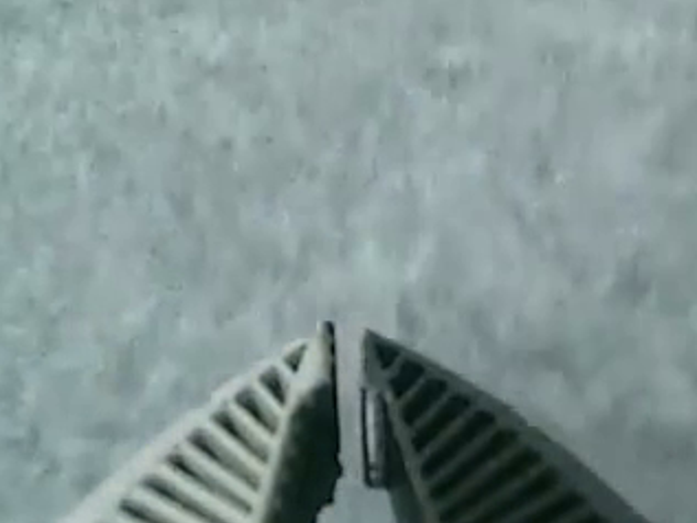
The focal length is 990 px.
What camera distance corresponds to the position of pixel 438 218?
17.2 centimetres

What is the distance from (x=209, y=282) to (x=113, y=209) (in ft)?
0.07

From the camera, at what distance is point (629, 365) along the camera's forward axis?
161 mm

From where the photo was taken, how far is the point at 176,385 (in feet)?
0.54

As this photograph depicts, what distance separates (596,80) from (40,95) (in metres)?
0.10

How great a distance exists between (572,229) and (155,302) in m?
0.07

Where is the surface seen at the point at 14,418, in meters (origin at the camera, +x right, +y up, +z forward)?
(-0.053, -0.025, 0.166)

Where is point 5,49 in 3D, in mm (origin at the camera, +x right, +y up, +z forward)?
(-63, 39, 191)

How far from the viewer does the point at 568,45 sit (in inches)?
7.17

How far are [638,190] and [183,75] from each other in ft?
0.28

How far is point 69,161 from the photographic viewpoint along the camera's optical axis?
181 mm

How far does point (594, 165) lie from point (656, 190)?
0.46 inches

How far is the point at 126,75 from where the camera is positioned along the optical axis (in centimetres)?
18.6

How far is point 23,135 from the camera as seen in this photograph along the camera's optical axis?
0.18 metres

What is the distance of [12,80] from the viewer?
0.616ft

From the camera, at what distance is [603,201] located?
0.561 ft

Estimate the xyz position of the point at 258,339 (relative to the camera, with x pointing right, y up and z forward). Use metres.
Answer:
(-0.015, -0.013, 0.167)

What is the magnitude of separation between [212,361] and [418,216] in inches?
1.67
